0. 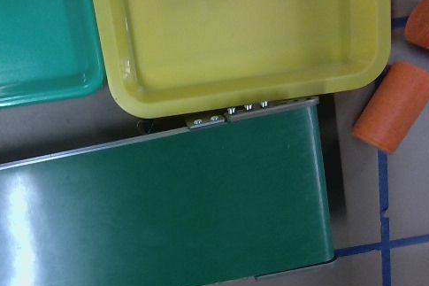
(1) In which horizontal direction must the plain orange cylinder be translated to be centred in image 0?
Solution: Left
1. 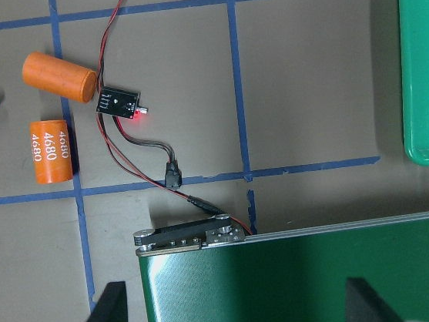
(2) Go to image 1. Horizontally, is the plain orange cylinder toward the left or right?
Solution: Left
